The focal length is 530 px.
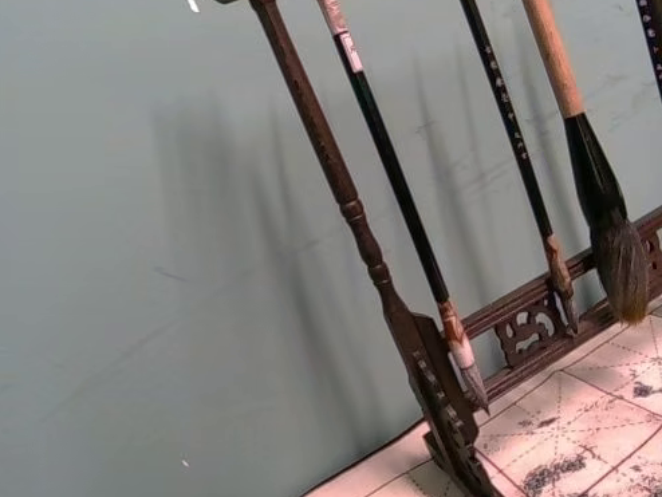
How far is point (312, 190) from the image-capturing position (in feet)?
1.115

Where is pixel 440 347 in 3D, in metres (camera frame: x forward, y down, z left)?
(0.244, 0.046, -0.051)

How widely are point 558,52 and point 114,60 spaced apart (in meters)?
0.246

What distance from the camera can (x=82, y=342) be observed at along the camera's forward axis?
323mm

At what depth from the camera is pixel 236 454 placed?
13.63 inches

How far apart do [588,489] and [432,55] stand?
0.267 m

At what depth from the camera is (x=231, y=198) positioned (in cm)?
33.2

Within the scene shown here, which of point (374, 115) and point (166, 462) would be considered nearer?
point (374, 115)

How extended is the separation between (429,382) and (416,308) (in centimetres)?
11.7

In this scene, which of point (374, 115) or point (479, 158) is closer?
point (374, 115)

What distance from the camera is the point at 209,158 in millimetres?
327

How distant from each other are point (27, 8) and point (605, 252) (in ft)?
1.123

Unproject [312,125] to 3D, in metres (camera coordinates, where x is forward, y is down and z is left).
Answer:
(0.229, -0.054, 0.008)

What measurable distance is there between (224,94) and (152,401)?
0.638ft

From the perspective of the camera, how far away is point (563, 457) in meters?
0.238

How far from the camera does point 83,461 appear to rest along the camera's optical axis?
0.329 m

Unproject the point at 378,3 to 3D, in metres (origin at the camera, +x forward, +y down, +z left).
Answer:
(0.334, -0.158, -0.031)

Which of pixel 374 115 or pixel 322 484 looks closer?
pixel 374 115

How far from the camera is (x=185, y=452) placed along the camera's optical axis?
34.0cm

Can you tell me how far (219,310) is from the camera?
33.7 centimetres

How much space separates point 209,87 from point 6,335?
0.187m
